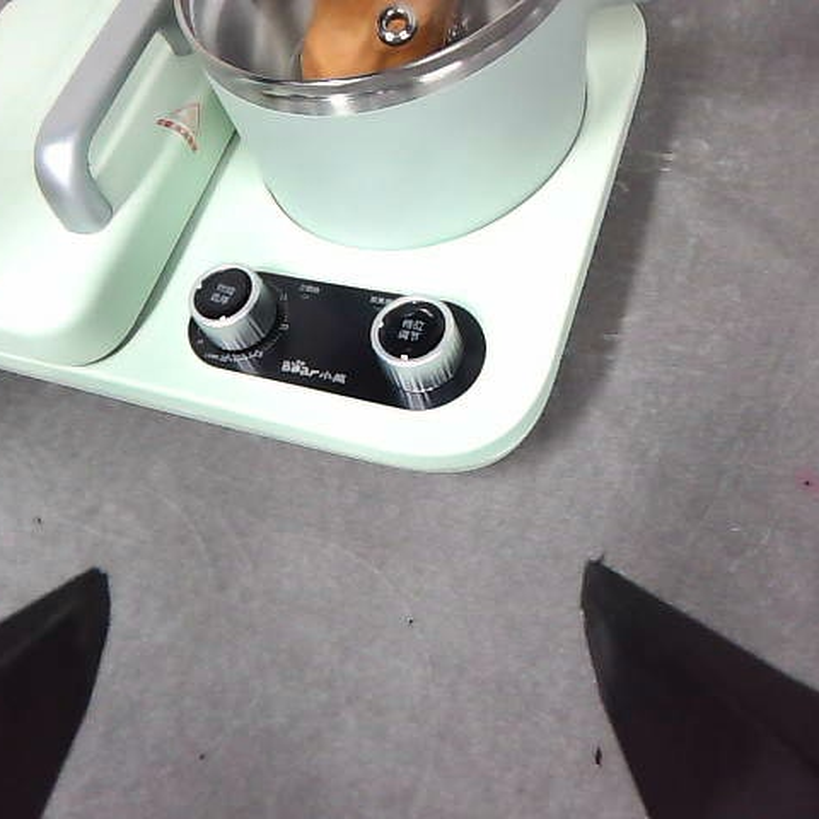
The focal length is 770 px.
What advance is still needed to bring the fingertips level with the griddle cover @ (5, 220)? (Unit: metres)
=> 0.27 m
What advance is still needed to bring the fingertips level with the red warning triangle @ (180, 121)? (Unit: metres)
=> 0.29 m
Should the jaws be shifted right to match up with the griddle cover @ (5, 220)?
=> nope
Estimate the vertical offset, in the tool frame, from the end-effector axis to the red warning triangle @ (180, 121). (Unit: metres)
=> 0.07 m up
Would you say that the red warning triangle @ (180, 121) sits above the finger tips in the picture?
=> yep
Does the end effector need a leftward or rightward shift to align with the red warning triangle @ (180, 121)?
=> left
